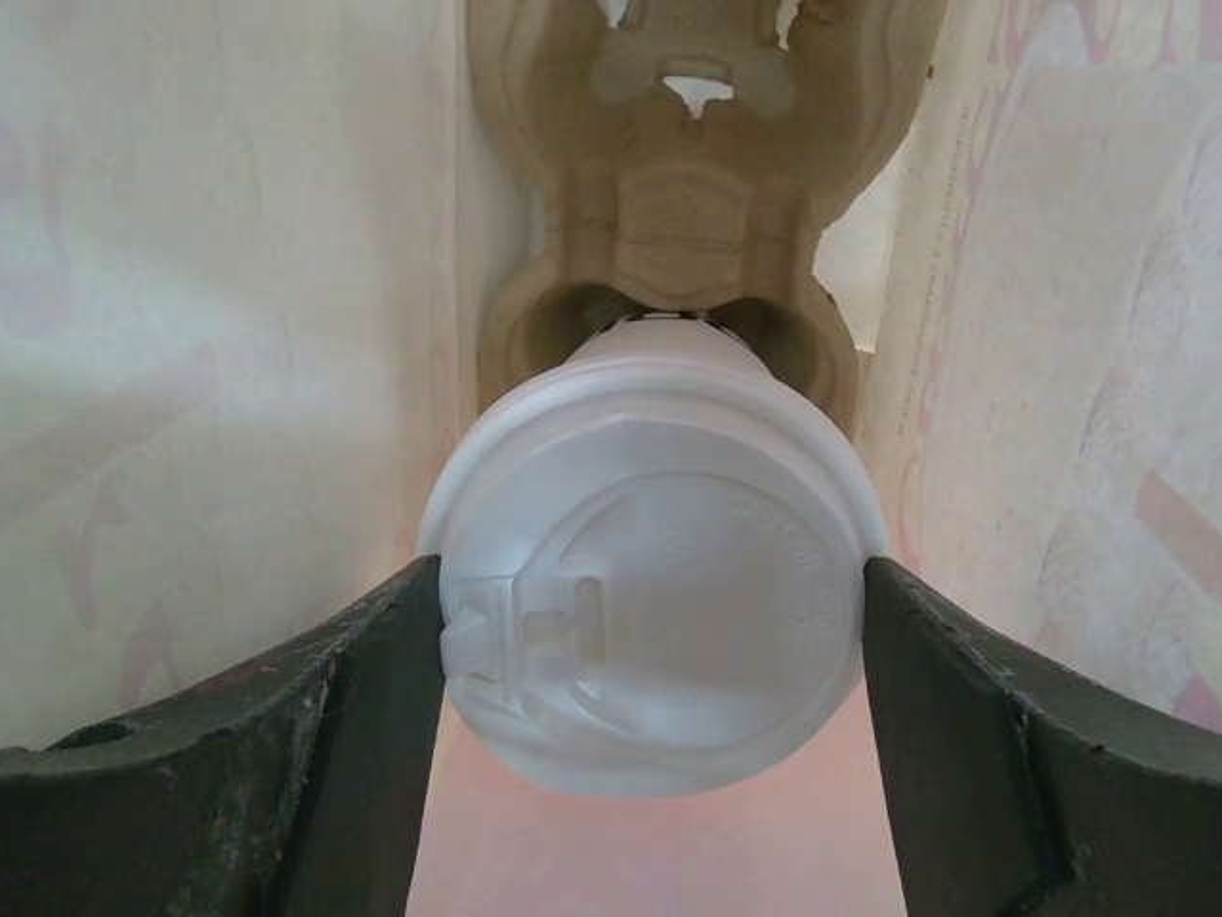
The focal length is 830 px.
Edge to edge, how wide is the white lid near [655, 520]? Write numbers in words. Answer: seventy-seven millimetres
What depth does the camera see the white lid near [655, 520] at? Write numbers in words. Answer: one hundred twenty-eight millimetres
